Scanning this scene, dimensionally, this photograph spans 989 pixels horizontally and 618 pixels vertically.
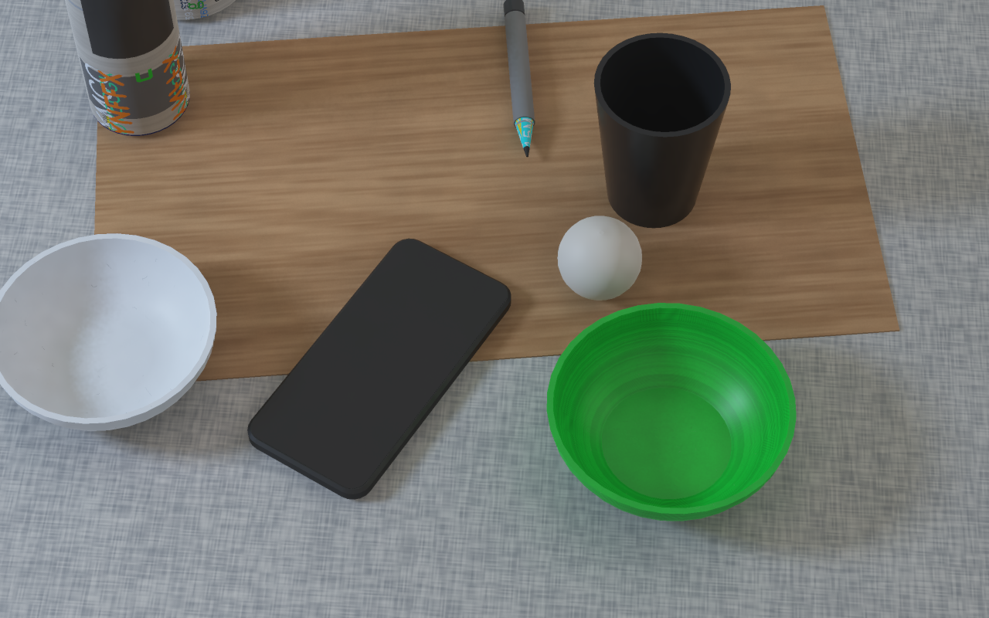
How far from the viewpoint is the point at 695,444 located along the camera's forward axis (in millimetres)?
1021

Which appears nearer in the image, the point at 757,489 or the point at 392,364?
the point at 757,489

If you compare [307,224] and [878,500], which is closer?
[878,500]

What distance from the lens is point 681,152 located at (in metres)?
1.04

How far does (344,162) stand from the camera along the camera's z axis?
112.3cm

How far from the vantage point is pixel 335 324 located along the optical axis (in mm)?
1054

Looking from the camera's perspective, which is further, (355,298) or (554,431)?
(355,298)

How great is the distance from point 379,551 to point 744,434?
0.18 meters

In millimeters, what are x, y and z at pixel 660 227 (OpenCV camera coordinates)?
(85, -42, 1098)

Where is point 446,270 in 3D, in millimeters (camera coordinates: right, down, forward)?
(-24, -19, 1072)

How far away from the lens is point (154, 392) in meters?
1.04

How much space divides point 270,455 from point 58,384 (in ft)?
0.37

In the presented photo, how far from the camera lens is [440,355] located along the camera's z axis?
3.423 feet

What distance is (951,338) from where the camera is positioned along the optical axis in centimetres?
106.0

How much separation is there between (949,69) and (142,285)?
44.7cm

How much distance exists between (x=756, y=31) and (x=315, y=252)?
0.28 metres

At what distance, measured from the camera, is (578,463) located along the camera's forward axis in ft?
3.27
